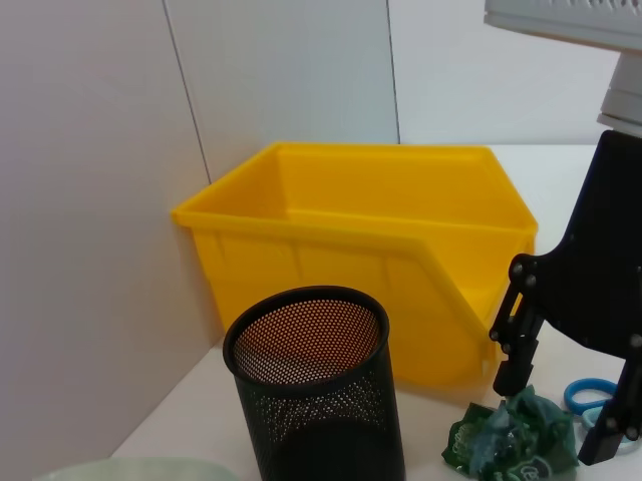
Operator: For the log: distance between the surface at x=165, y=139 and the yellow trash bin near x=351, y=230?
Robot: about 146 millimeters
Operator: Tell me the distance from the viewpoint to the surface at x=23, y=228.
Robot: about 321 millimeters
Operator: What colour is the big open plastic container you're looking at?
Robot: It's yellow.
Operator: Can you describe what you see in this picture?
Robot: I see an open plastic bin, a mesh cup, a crumpled green wrapper and a pair of looped handles on a white surface, with a black gripper reaching in from the right.
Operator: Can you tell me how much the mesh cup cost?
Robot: No, I can't tell its price from what I see.
Operator: Compared with the surface at x=84, y=29, is the surface at x=165, y=139 farther from the camera?
Robot: yes
